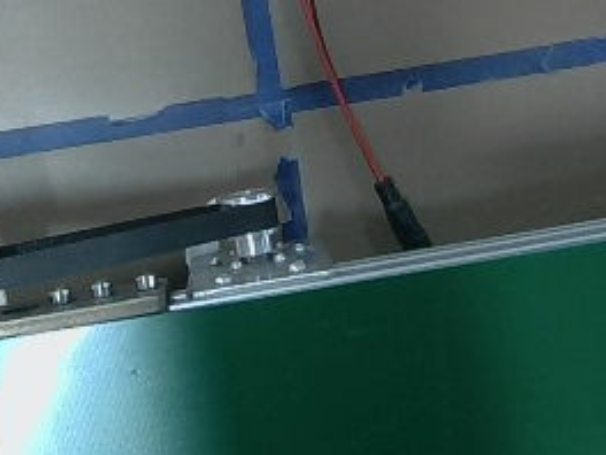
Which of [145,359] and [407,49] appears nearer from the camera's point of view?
[145,359]

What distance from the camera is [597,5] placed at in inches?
15.96

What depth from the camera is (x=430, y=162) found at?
16.12 inches

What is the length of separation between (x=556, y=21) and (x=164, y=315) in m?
0.187

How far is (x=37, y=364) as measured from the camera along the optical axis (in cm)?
33.5

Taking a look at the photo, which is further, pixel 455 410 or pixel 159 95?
pixel 159 95

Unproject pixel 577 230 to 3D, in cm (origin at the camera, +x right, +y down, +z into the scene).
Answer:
(8.8, 0.1, 35.2)

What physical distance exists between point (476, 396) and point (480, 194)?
94 mm

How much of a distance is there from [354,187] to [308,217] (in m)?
0.021

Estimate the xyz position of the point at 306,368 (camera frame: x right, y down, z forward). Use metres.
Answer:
(0.001, 0.045, 0.342)

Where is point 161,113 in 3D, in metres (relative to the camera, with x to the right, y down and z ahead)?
(-0.053, -0.043, 0.397)

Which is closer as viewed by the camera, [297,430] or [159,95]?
[297,430]

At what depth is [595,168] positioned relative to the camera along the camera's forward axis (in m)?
0.416

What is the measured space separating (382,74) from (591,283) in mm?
112

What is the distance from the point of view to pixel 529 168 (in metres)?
0.413

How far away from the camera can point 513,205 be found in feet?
1.362

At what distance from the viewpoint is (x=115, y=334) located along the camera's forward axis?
33.5 centimetres

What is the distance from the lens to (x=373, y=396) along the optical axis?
34.5cm

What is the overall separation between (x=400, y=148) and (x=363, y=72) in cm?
3.2

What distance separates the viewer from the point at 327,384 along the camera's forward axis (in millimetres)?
344
